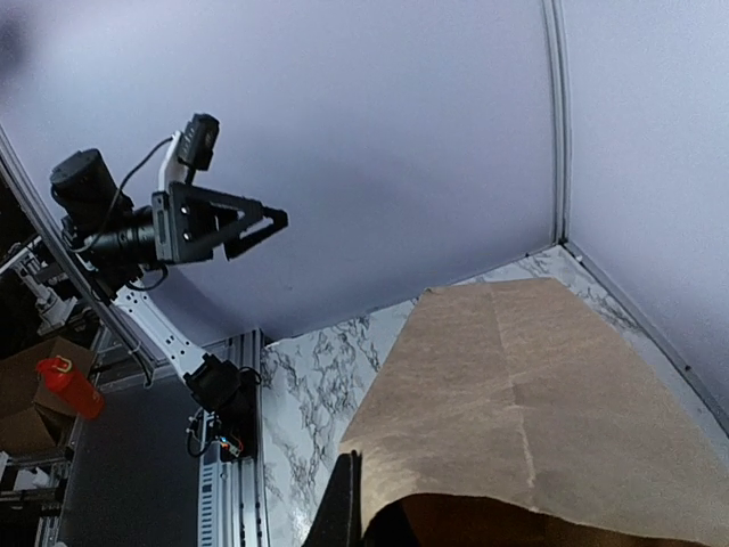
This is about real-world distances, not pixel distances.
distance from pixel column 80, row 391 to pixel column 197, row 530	0.46 m
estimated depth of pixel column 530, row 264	0.79 m
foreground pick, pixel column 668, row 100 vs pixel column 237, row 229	Pixel column 237, row 229
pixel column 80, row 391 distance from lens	0.72 m
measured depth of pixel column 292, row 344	0.80 m
